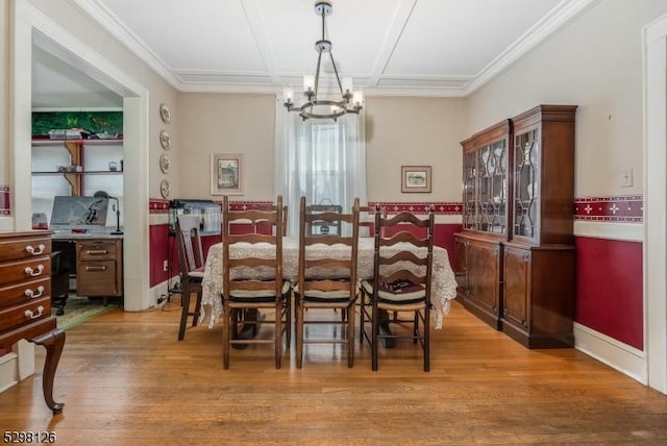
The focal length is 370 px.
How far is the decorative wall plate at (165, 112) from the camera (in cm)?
427.7
